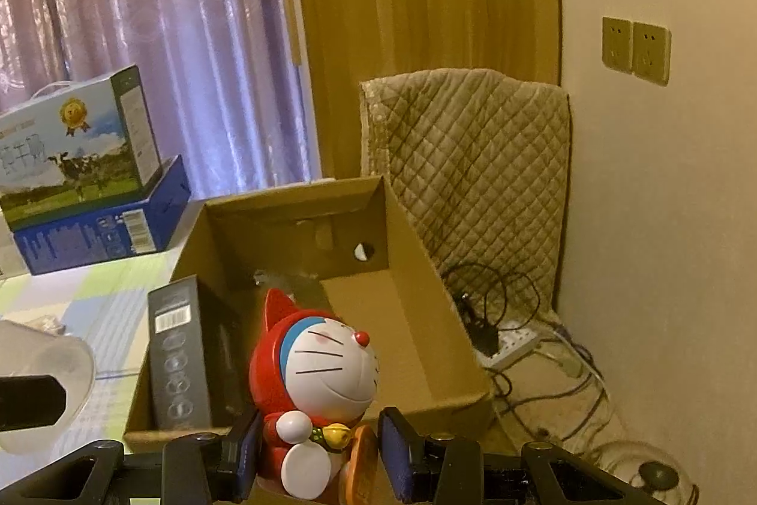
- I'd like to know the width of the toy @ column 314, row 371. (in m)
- 0.035 m
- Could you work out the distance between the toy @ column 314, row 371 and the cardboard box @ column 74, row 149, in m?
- 0.636 m
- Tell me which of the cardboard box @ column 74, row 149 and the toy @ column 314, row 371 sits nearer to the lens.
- the toy
